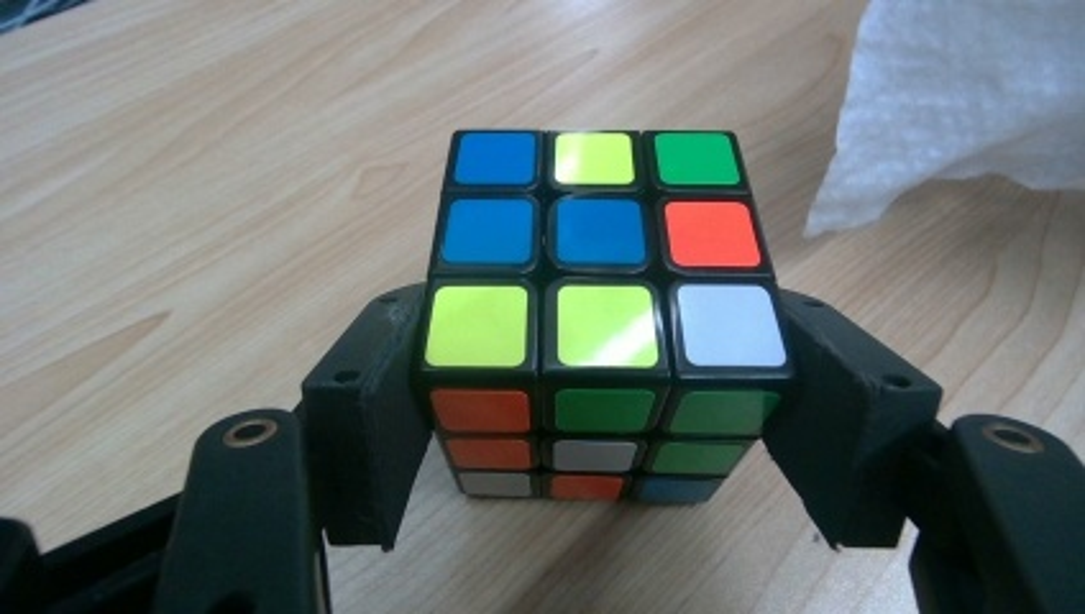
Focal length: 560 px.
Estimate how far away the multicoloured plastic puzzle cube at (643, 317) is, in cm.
7.9
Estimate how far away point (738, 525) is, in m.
0.123
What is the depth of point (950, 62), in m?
0.113
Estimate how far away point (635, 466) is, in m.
0.095
